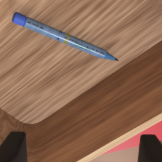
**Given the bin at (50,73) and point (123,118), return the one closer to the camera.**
Point (123,118), by the look of it.

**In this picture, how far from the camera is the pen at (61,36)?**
The camera is 22.5 cm from the pen at (61,36).

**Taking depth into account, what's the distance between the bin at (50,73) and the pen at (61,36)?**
Somewhere around 3.9 cm.

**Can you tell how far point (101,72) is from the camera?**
Depth: 25.7 cm.

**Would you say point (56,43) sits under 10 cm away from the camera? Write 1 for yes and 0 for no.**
0

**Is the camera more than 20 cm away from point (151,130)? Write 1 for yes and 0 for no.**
1

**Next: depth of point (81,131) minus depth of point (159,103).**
3.5 cm, approximately.

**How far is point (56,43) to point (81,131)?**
About 7.0 cm.

